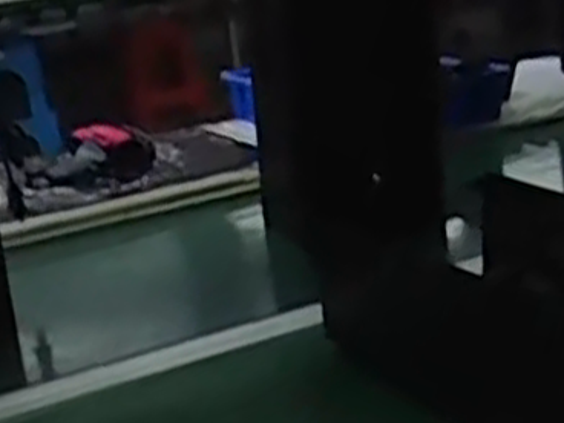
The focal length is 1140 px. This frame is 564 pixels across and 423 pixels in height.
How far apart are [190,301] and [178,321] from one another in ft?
0.102

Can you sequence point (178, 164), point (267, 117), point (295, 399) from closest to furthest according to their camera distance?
point (295, 399)
point (267, 117)
point (178, 164)

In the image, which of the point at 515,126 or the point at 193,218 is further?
the point at 515,126

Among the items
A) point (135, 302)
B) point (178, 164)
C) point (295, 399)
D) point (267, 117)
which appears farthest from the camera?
point (178, 164)

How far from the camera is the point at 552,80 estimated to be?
2.115 meters

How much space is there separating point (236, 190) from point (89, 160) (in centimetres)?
28.2

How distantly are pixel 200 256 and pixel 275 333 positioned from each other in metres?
0.474

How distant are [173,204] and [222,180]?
0.276ft

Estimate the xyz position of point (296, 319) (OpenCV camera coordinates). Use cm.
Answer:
(1.3, 9.9, 105.1)

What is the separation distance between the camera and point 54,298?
1.466 metres

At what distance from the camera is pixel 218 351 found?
1018mm

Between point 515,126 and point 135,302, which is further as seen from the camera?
point 515,126

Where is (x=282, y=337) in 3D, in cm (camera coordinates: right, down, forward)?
(0.1, 11.3, 102.4)

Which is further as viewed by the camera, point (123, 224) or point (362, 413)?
point (123, 224)

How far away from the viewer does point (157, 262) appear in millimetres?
1477

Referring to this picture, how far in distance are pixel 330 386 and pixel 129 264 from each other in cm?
58.3

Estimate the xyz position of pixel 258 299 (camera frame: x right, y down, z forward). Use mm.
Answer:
(-32, 119, 1544)

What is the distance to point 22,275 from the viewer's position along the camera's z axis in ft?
4.766

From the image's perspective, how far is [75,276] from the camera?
4.808 feet

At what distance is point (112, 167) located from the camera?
1.625 metres

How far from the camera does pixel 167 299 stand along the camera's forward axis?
1.496 m

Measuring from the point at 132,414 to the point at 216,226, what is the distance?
1.986ft

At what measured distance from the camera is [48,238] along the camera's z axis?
1440 millimetres
